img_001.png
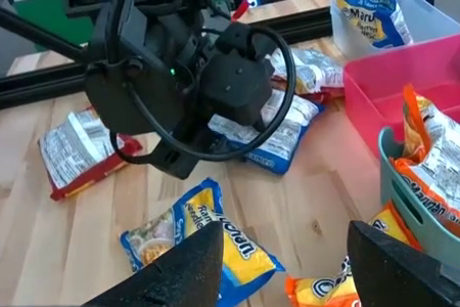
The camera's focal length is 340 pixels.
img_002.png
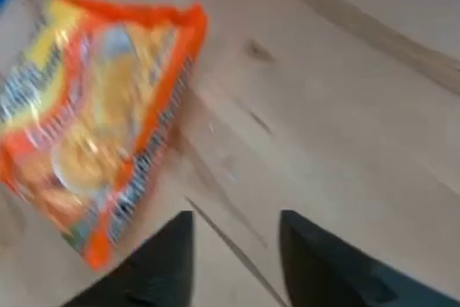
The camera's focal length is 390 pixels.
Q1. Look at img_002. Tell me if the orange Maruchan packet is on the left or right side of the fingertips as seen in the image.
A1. Left.

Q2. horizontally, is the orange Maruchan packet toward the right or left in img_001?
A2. Right.

